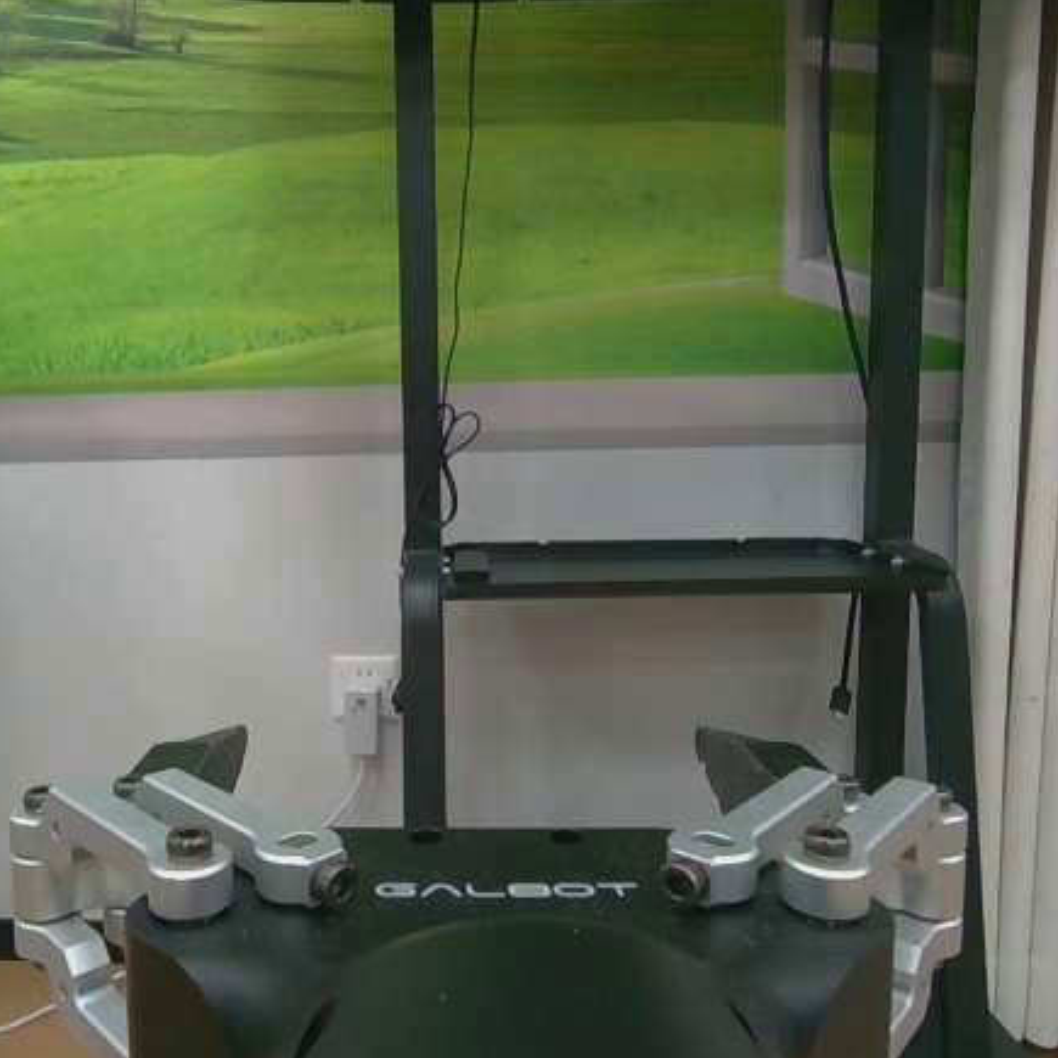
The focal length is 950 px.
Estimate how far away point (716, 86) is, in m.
1.105
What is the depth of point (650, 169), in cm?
112.3
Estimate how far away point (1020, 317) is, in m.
0.987
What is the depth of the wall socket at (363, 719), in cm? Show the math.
True span ≈ 12.5 cm
Edge pixels: (363, 655), (363, 755)
Apparent span = 755 - 655 = 100 px
Distance = focal length · true span / apparent span = 950 · 12.5 / 100 = 118.8 cm
